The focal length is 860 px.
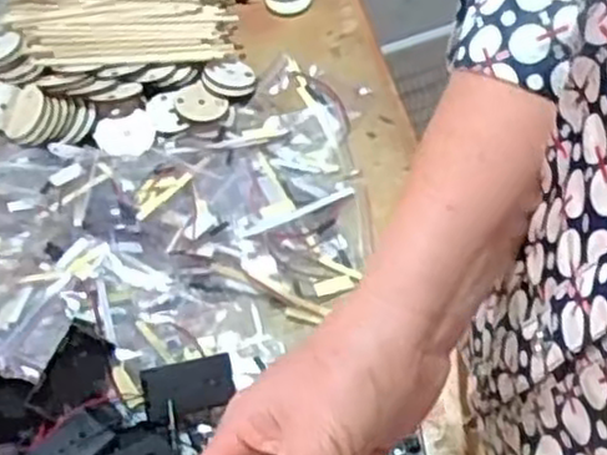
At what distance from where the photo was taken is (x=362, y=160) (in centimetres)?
67.9

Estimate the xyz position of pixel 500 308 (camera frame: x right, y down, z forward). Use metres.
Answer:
(0.084, 0.035, 0.371)

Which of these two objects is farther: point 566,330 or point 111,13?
point 111,13

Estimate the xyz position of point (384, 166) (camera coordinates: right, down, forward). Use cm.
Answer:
(6.4, -4.9, 67.8)

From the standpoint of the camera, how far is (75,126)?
0.67m

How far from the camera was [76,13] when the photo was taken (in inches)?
28.56

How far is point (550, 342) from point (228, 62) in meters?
0.47

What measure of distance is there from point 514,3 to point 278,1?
454 mm

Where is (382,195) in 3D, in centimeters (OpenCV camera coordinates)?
(6.1, -2.5, 66.2)

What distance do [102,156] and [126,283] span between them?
0.12m

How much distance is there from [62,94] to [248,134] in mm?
151

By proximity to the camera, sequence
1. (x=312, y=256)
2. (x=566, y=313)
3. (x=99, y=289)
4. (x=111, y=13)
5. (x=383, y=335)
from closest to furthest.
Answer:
(x=566, y=313) → (x=383, y=335) → (x=99, y=289) → (x=312, y=256) → (x=111, y=13)

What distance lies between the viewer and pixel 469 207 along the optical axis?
33.8cm

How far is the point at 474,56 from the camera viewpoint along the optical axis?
36.1 cm

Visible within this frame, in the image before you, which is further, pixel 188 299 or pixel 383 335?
pixel 188 299

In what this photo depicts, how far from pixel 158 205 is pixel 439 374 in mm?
317

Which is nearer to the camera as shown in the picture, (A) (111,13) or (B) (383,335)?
(B) (383,335)

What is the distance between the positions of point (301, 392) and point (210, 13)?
489mm

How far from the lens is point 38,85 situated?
2.227 ft

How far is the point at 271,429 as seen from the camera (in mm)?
338

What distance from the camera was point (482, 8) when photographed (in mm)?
365

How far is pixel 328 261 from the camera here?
62.5 cm

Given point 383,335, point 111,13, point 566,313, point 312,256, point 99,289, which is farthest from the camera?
point 111,13
